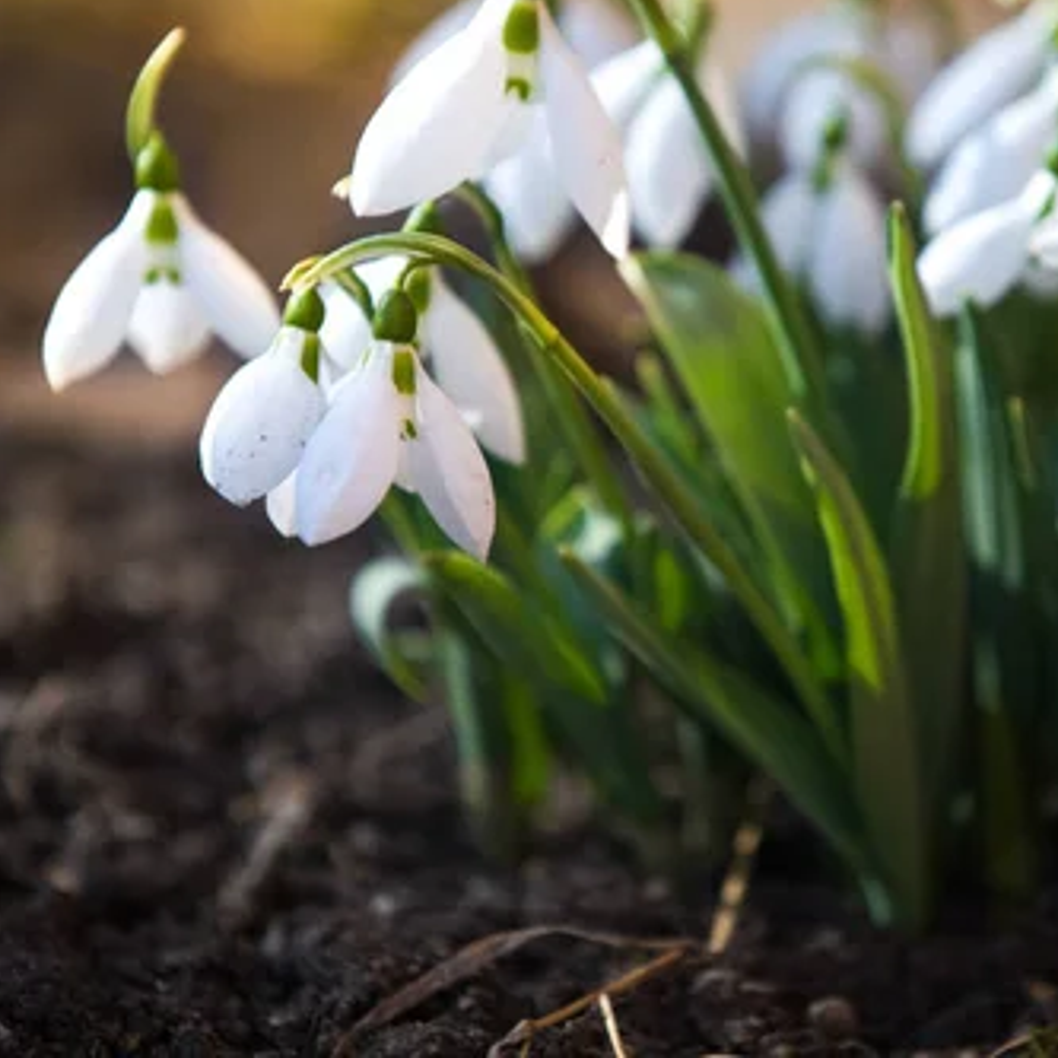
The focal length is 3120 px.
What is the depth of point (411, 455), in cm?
25.3
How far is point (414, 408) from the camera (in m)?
0.251
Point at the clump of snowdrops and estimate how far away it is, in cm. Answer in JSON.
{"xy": [872, 427], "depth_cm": 30.7}
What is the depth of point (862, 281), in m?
0.303
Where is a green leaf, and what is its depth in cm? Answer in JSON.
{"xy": [926, 544], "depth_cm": 28.6}
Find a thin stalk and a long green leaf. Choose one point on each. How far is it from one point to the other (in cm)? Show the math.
Thin stalk: pixel (627, 436), depth: about 26.8 cm
Long green leaf: pixel (875, 681), depth: about 28.2 cm
Difference across the image: about 3.1 cm
Depth difference = 28.2 - 26.8 = 1.4 cm
Distance = sqrt(difference across the image^2 + depth difference^2) = sqrt(3.1^2 + 1.4^2) = 3.4 cm
